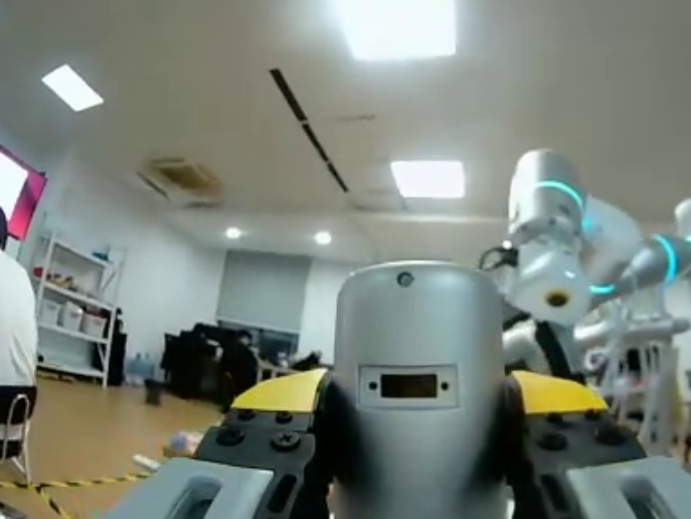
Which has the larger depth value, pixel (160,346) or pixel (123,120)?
pixel (160,346)
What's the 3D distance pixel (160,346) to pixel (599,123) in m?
5.81
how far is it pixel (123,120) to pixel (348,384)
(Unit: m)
3.83
